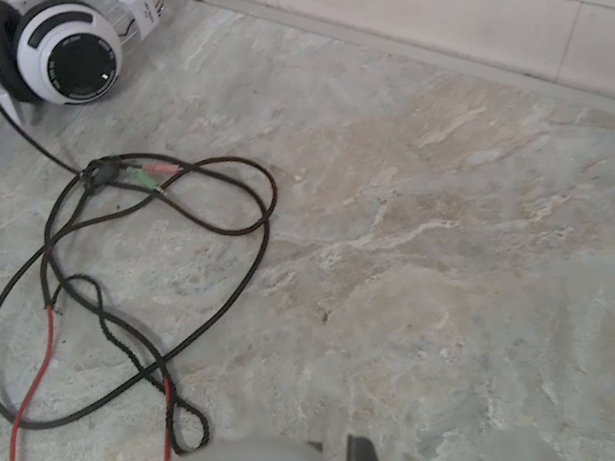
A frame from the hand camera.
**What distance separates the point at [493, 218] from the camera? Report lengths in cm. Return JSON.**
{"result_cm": 41.1}

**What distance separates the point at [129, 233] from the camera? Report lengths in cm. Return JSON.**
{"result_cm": 46.5}

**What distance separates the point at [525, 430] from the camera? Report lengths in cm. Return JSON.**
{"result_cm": 33.9}

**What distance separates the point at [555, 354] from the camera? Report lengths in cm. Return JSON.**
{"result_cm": 35.6}

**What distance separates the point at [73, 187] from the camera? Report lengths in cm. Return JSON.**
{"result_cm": 50.3}

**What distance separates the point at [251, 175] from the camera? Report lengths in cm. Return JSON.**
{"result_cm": 47.2}

